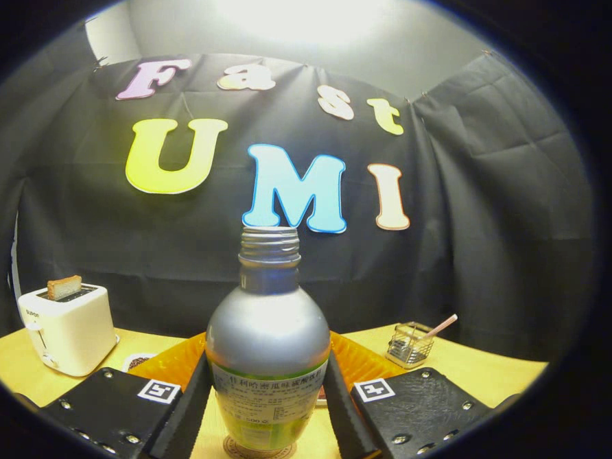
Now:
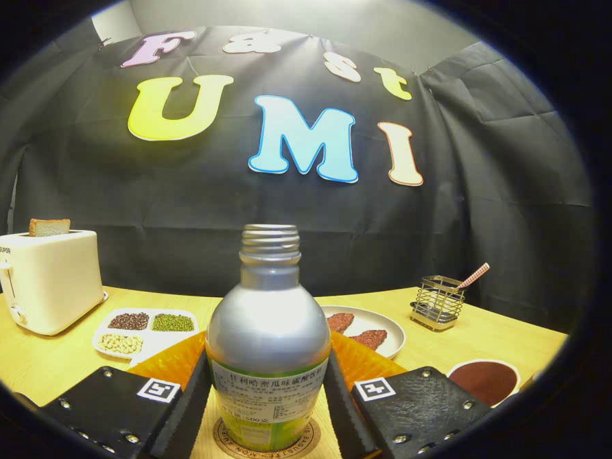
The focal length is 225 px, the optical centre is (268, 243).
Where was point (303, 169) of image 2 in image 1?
[294, 222]
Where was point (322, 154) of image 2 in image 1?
[312, 206]
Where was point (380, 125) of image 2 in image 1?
[370, 167]
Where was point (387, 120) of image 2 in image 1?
[377, 161]
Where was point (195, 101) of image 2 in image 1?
[190, 150]
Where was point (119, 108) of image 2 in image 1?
[116, 151]
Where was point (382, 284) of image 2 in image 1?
[366, 322]
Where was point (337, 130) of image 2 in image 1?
[327, 179]
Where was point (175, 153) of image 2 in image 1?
[173, 205]
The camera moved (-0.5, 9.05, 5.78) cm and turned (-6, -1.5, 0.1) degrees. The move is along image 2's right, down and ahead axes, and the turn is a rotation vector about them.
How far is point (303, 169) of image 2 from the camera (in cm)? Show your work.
Same point in image 1: (294, 222)
Lens distortion: too large to triangulate
Depth by eye ≈ 55.5 cm
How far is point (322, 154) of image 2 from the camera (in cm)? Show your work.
Same point in image 1: (312, 206)
Lens distortion: too large to triangulate
Depth by eye ≈ 56.7 cm
